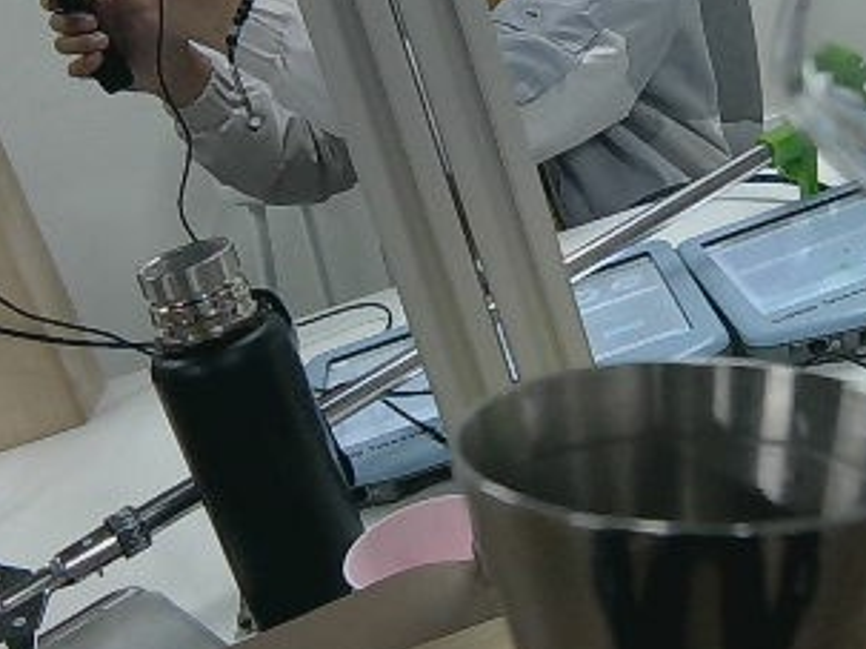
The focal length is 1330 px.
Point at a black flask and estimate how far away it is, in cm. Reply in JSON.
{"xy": [230, 381], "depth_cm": 64.3}
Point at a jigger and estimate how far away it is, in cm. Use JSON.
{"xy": [764, 481], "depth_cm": 14.4}
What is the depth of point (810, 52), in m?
0.15
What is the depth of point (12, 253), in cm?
108.4
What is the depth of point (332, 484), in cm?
68.7
